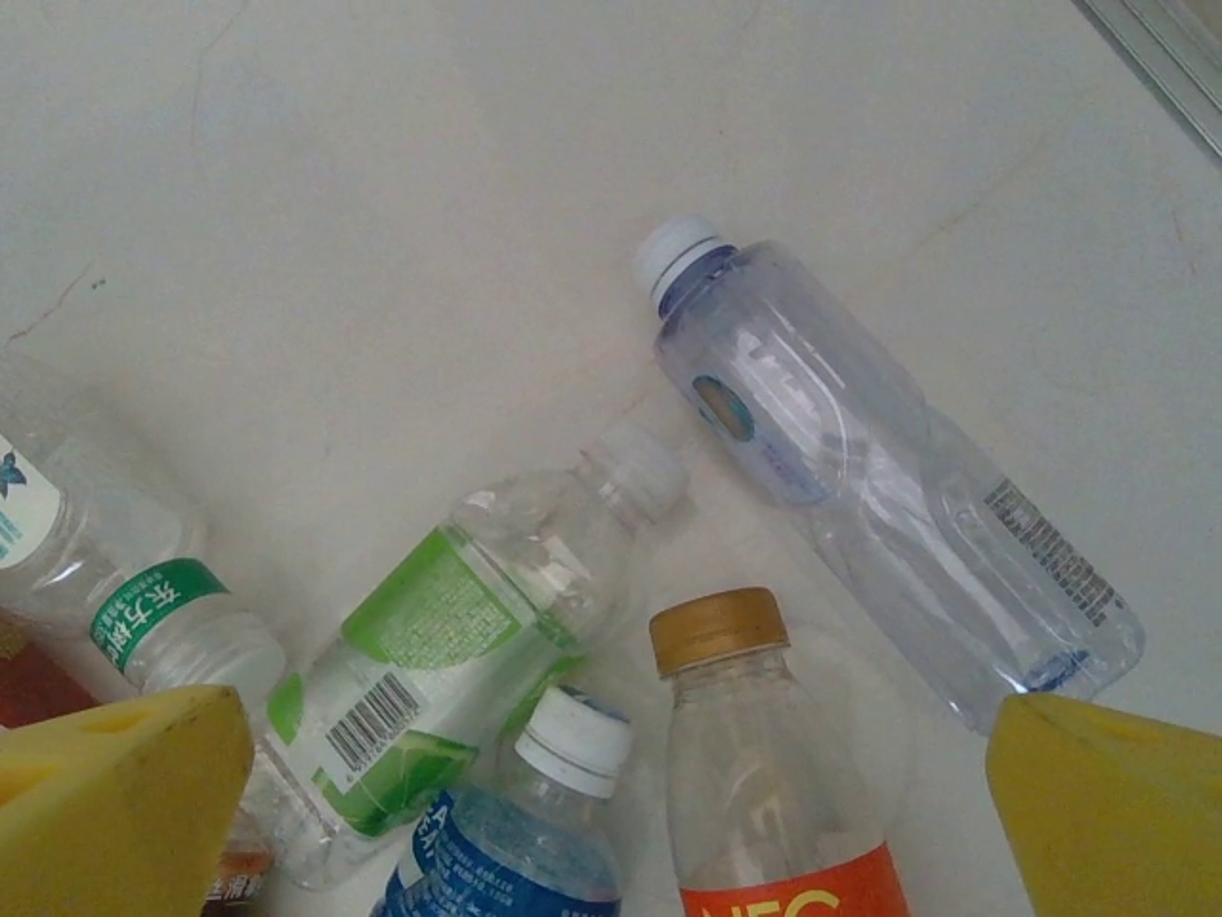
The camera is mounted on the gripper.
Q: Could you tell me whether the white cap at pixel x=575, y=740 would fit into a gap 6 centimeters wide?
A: yes
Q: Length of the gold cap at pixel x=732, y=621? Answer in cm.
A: 3.9
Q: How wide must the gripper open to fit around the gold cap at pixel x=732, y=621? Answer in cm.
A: 1.7
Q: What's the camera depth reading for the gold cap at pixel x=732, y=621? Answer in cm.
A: 21.3
